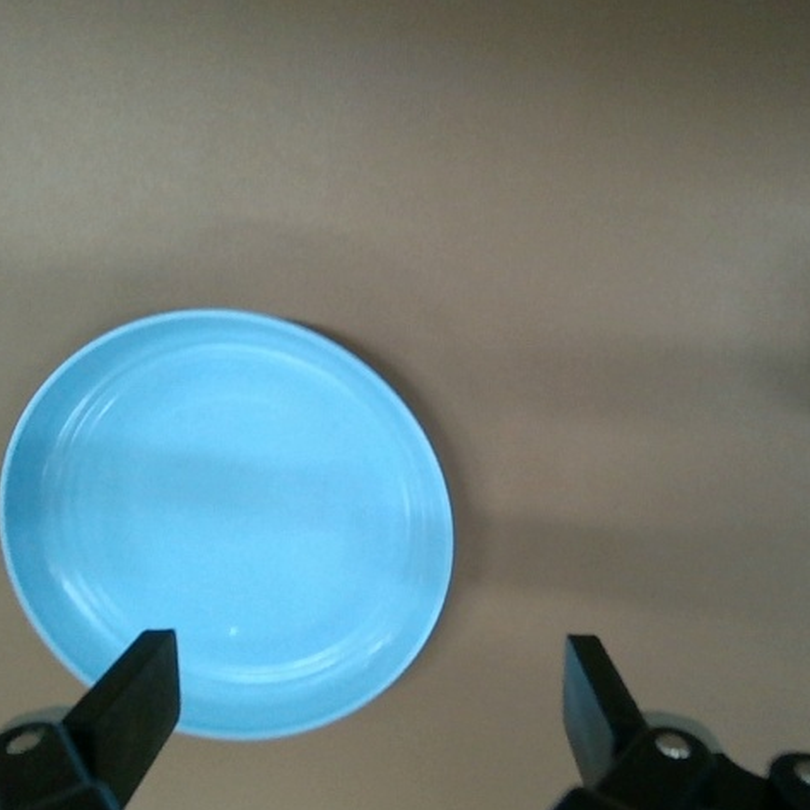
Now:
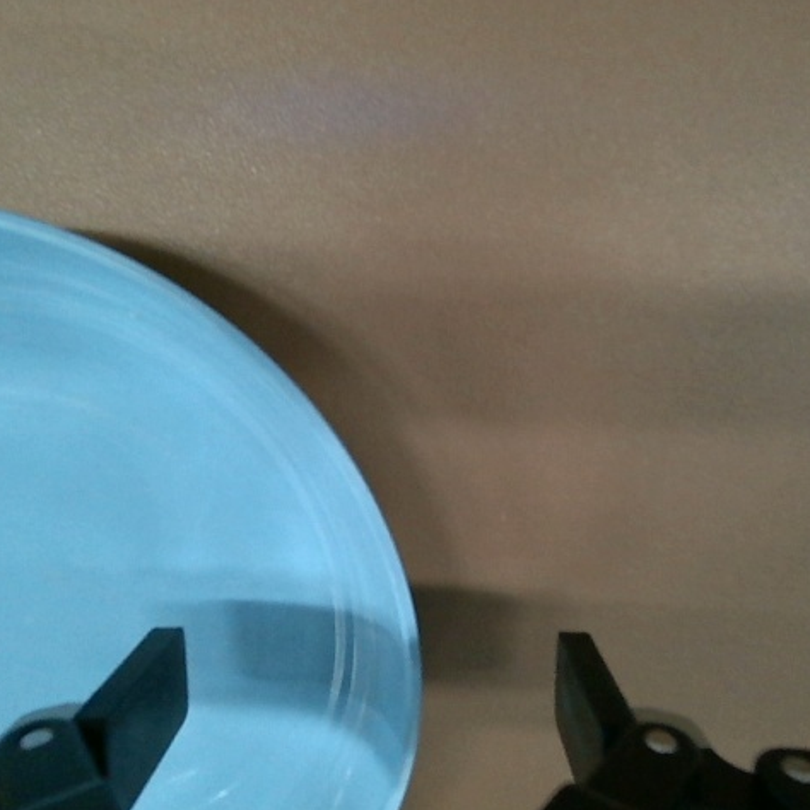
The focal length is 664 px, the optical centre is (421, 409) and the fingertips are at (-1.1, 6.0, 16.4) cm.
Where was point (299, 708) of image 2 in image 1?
[383, 574]
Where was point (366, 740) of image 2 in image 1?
[418, 592]
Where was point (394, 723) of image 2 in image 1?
[434, 581]
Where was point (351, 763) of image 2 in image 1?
[409, 604]
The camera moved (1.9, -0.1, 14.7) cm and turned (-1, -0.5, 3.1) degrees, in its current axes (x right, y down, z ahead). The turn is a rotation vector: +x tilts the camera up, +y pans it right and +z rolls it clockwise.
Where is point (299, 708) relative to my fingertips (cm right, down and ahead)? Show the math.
In image 1: (383, 574)
Lens distortion: small
Without the rotation = (383, 574) rotated by (1, 0.5, -3.1) degrees = (398, 563)
Parallax in y = 563 - 708 = -145 px
Pixels from centre = 563 - 409 = 154 px
Depth = (focal length * move down - pixels from centre * move ahead) / parallax = (664 * (-0.1) - 154 * 14.7) / (-145) = (-66.4 - 2263.8) / (-145) = -2330.2 / (-145) = 16.1 cm
Right of the camera = (x - centre x) * depth / focal length = (299 - 421) * 16.1 / 664 = -3.0 cm
Down from the camera = (y - centre y) * depth / focal length = (708 - 409) * 16.1 / 664 = 7.2 cm
From the fingertips = (right, down, depth) - fingertips = (-3.0, 7.2, 16.1) - (-1.1, 6.0, 16.4) = (-1.9, 1.2, -0.3) cm
Between the fingers? maybe
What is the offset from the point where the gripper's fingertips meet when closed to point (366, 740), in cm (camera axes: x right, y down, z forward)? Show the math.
In image 1: (418, 592)
Lens distortion: small
Without the rotation = (418, 592) rotated by (1, 0.5, -3.1) degrees = (433, 579)
Parallax in y = 579 - 740 = -161 px
Pixels from centre = 579 - 409 = 170 px
Depth = (focal length * move down - pixels from centre * move ahead) / parallax = (664 * (-0.1) - 170 * 14.7) / (-161) = (-66.4 - 2499) / (-161) = -2565.4 / (-161) = 15.9 cm
Right of the camera = (x - centre x) * depth / focal length = (366 - 421) * 15.9 / 664 = -1.3 cm
Down from the camera = (y - centre y) * depth / focal length = (740 - 409) * 15.9 / 664 = 7.9 cm
From the fingertips = (right, down, depth) - fingertips = (-1.3, 7.9, 15.9) - (-1.1, 6.0, 16.4) = (-0.2, 1.9, -0.5) cm
Between the fingers? no
